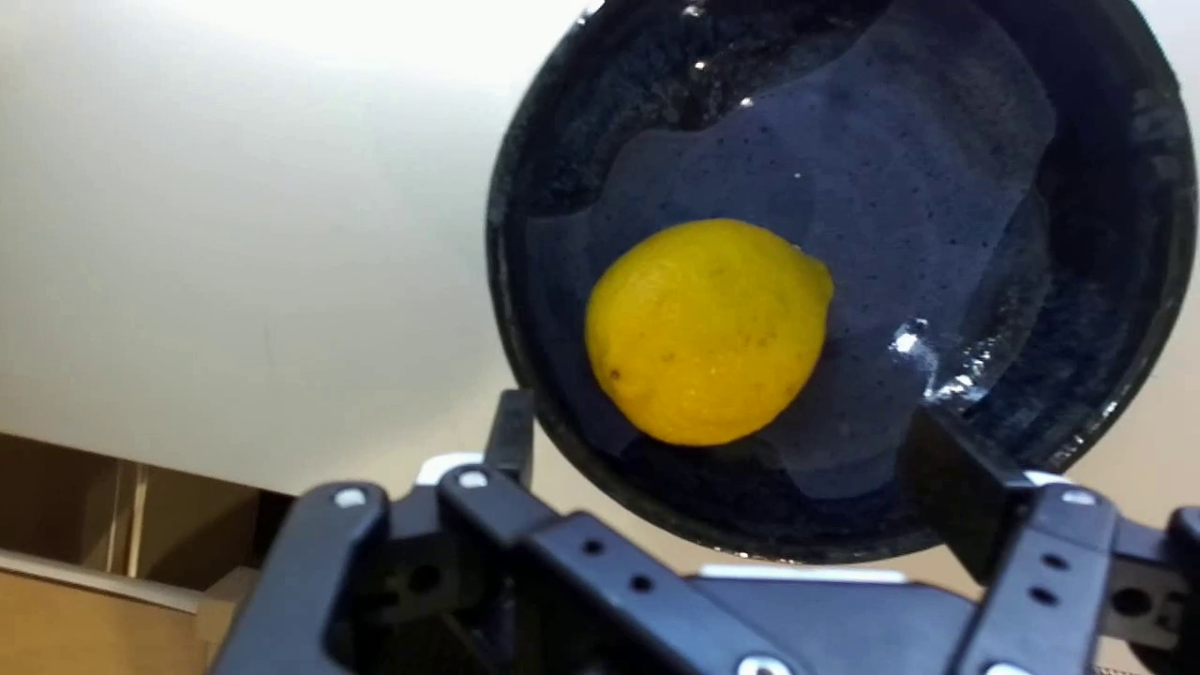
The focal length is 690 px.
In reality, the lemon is 65mm wide.
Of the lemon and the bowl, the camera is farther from the bowl.
